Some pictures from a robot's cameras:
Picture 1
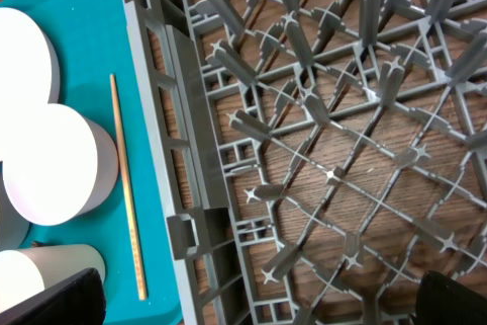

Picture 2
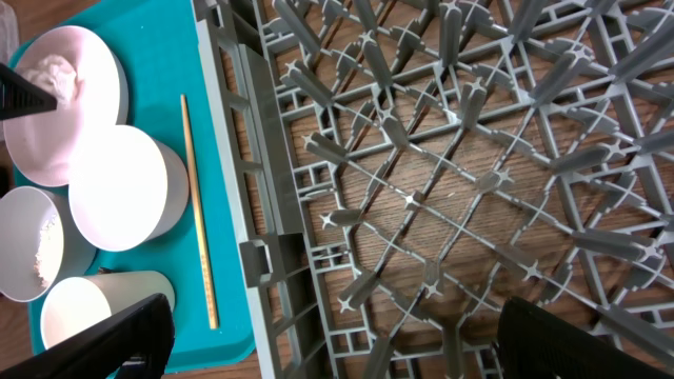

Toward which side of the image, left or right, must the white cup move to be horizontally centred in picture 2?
right

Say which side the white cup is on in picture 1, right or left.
left

